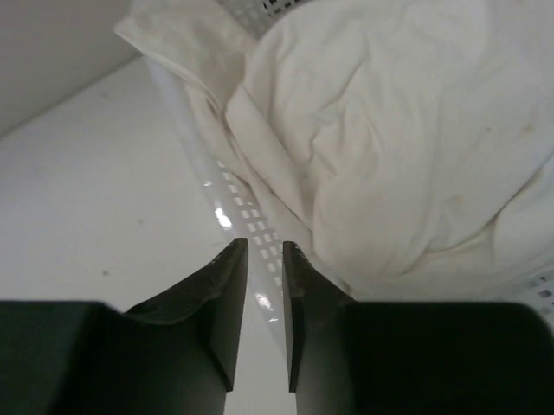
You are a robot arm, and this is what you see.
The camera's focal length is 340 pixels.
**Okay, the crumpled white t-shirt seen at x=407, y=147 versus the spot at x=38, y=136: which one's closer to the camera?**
the crumpled white t-shirt seen at x=407, y=147

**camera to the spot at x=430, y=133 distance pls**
Roughly 23.3 cm.

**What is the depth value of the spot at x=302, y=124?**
The spot at x=302, y=124 sits about 26.5 cm away.

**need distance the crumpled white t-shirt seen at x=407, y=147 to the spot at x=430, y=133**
About 1.8 cm.

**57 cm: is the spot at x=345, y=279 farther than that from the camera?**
no

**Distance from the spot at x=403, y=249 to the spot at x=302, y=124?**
approx 12.0 cm

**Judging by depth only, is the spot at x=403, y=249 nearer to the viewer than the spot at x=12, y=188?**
yes

